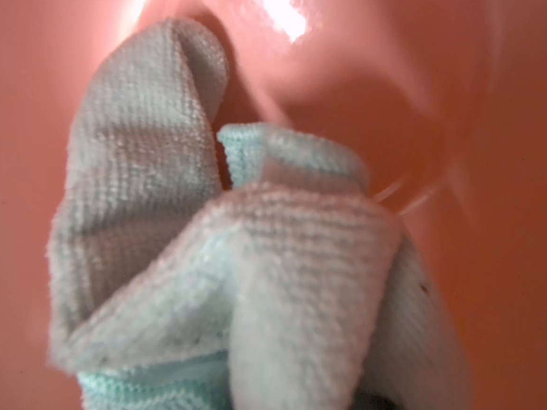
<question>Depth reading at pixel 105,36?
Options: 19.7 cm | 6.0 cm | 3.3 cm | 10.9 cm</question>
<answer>10.9 cm</answer>
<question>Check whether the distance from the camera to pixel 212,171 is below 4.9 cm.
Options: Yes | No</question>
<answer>No</answer>
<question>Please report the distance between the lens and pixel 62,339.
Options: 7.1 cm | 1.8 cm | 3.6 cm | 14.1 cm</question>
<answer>7.1 cm</answer>
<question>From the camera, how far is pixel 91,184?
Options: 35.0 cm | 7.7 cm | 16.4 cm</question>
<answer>7.7 cm</answer>
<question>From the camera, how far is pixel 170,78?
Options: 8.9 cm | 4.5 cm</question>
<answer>8.9 cm</answer>
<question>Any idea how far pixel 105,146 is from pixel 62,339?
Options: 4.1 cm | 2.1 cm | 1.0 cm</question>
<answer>4.1 cm</answer>
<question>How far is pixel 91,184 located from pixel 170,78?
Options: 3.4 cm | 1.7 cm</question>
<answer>3.4 cm</answer>
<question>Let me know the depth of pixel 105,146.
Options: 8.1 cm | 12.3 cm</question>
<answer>8.1 cm</answer>
